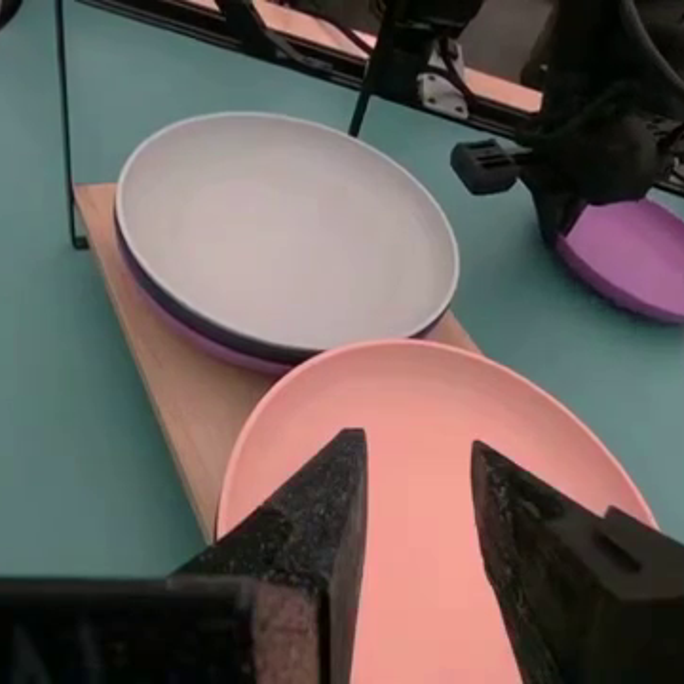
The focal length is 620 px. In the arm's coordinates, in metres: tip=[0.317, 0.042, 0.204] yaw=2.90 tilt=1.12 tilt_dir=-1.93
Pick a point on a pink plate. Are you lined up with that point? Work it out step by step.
Pink plate: pixel (430, 398)
Going straight down, the gripper lands: below the picture
Gap right in the picture ≈ 0.057 m
Gap up in the picture ≈ 0.118 m
Picture right, in the arm's axes = (cos(yaw), sin(yaw)) = (cos(2.90), sin(2.90)) = (-0.971, 0.239)
Picture up, in the arm's axes = (-sin(yaw), cos(yaw)) = (-0.239, -0.971)
Move = gap right · picture right + gap up · picture up = 0.057 · (-0.971, 0.239) + 0.118 · (-0.239, -0.971) = (-0.084, -0.101) m
Goal = tip + move = (0.317, 0.042) + (-0.084, -0.101) = (0.233, -0.059) m
Length of the move = √((-0.084)² + (-0.101)²) = 0.131 m
Lined up (within 0.02 m)? 0.131 ≥ 0.02, so no
